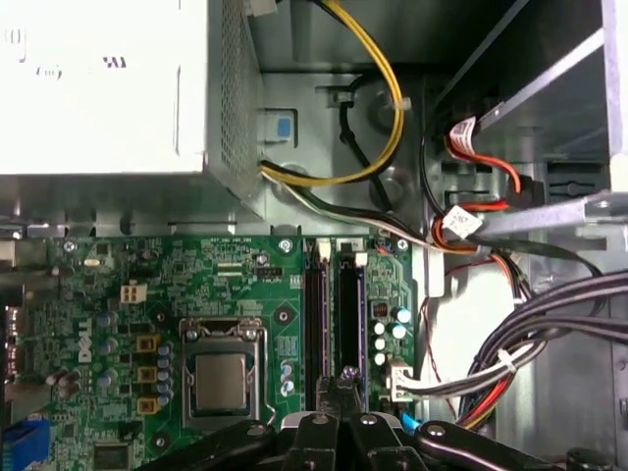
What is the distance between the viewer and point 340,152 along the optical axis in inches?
10.05

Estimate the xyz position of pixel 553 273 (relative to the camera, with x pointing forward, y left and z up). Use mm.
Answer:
(196, -122, -16)

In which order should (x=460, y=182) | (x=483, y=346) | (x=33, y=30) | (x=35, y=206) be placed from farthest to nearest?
1. (x=460, y=182)
2. (x=483, y=346)
3. (x=35, y=206)
4. (x=33, y=30)

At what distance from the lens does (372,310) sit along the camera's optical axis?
23.3cm

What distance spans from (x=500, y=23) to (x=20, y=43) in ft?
0.575

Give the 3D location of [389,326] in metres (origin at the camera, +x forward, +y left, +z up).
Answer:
(0.237, -0.046, -0.052)

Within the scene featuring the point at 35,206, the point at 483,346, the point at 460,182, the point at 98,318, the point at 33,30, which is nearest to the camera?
the point at 33,30

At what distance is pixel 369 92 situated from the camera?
0.846 ft

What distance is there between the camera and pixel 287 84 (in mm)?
257

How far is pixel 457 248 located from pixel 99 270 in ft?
0.707

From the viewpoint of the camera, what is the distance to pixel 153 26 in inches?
3.97

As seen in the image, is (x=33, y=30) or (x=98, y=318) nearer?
(x=33, y=30)

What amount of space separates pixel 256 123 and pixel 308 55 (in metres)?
0.061

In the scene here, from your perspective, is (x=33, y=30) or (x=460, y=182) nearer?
(x=33, y=30)

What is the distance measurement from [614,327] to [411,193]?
132mm

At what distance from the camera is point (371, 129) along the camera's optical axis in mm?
257

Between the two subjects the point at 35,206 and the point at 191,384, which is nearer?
the point at 35,206

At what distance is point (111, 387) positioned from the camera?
23.5cm

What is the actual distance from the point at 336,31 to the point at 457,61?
83mm

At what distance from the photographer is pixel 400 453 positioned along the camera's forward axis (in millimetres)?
84

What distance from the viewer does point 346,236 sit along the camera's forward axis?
0.244 meters

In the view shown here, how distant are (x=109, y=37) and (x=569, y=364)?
12.20 inches

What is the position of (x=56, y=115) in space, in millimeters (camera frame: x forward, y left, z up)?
(100, 66, 33)
